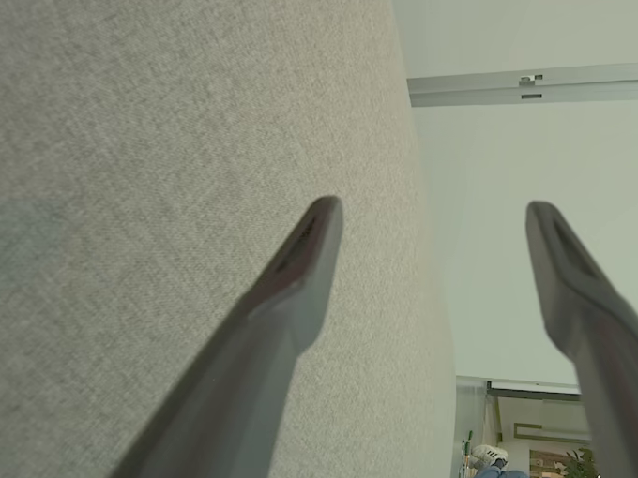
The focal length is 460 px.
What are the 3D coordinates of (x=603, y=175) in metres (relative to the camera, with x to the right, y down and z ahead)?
(0.502, -0.109, 0.728)

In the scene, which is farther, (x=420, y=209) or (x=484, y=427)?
(x=484, y=427)

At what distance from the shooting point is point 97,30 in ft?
0.410

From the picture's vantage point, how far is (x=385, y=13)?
12.42 inches

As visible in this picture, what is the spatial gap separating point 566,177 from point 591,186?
0.167ft

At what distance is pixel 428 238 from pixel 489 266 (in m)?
0.586

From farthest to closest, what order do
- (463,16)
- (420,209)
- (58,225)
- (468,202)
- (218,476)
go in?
(468,202) > (463,16) > (420,209) > (58,225) > (218,476)

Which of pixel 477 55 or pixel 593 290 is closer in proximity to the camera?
pixel 593 290

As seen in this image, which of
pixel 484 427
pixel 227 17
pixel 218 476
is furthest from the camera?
pixel 484 427

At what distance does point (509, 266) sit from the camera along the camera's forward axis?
3.168 ft

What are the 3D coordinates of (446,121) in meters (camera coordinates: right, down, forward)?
(0.218, -0.205, 0.763)

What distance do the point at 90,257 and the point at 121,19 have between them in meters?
0.064

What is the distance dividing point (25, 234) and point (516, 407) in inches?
186.36

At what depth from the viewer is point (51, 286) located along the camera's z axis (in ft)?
0.414

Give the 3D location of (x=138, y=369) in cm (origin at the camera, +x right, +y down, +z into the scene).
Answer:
(-5.1, 3.8, 15.1)

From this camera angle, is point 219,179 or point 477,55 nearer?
point 219,179

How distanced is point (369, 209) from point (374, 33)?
0.119 meters

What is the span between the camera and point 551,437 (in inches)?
160.48

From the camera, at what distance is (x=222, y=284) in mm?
176

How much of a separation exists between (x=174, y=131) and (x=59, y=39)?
3.9 centimetres

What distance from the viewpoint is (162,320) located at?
0.156 metres

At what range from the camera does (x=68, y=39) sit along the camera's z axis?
120mm

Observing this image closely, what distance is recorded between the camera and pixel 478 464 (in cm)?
319.5
